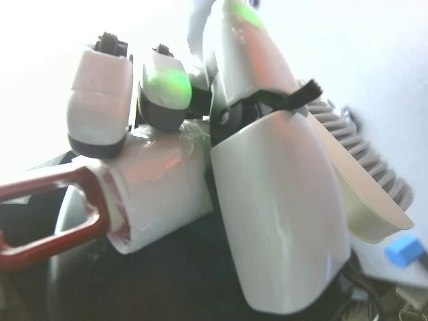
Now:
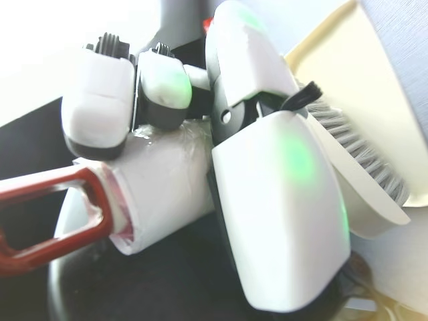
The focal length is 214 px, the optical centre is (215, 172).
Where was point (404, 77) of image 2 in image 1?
[342, 102]
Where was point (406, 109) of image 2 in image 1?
[347, 119]
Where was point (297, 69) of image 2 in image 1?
hidden
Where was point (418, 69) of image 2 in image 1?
[347, 97]
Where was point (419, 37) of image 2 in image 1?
[344, 81]
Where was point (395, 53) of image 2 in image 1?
[336, 90]
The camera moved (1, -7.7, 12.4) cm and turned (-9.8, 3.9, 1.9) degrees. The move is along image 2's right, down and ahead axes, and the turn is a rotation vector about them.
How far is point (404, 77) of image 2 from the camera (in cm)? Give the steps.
Same point in image 1: (342, 102)
Lens distortion: too large to triangulate
Depth by eye ≈ 14.8 cm
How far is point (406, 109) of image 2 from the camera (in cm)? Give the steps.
Same point in image 1: (347, 119)
Lens distortion: too large to triangulate
Depth by eye ≈ 15.7 cm
